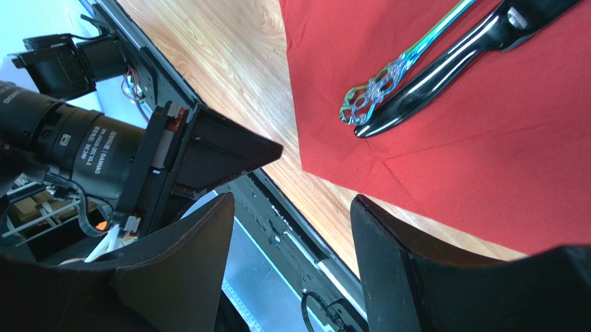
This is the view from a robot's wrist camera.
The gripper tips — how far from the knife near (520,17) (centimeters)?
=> 12.7
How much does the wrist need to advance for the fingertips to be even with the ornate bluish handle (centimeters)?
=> 7.7
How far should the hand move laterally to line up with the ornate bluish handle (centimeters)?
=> right: 4.8
